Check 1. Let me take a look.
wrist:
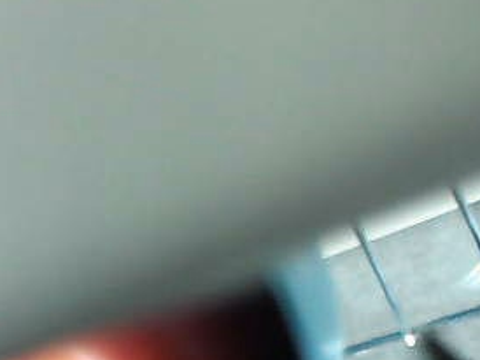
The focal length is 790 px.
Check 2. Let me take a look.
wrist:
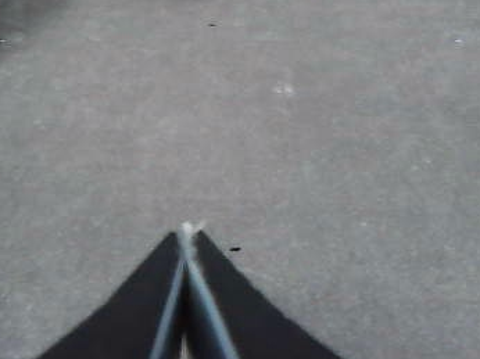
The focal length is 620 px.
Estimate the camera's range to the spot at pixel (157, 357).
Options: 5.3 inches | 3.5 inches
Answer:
3.5 inches
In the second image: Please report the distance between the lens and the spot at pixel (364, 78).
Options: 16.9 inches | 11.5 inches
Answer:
16.9 inches
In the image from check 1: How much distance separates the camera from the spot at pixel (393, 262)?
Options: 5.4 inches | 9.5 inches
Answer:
9.5 inches
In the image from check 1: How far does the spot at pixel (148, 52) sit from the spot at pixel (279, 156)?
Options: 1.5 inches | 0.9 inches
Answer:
1.5 inches
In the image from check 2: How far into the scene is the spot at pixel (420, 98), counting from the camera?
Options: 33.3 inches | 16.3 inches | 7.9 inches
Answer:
16.3 inches
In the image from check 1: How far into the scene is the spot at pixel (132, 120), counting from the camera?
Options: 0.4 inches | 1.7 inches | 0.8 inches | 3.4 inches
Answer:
3.4 inches
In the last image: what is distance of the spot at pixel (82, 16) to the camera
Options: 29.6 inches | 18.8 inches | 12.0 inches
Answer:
18.8 inches
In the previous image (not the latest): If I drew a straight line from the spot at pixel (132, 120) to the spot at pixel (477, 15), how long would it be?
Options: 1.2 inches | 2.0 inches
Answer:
2.0 inches
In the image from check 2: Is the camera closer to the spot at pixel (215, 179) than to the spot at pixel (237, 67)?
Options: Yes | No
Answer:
Yes
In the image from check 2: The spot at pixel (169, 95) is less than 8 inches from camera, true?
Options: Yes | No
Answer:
No
